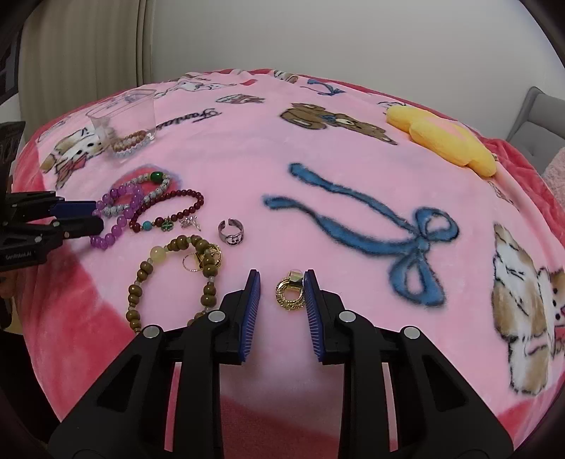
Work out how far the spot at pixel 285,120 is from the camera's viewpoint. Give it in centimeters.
approximately 33.0 cm
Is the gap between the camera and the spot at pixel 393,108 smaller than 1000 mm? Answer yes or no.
yes
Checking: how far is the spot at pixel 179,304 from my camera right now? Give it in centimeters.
approximately 11.2 cm
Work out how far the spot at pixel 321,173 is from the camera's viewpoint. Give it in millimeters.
approximately 225 mm
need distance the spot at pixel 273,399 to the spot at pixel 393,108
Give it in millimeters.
approximately 619 mm
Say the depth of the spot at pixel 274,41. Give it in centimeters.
approximately 102.2 cm
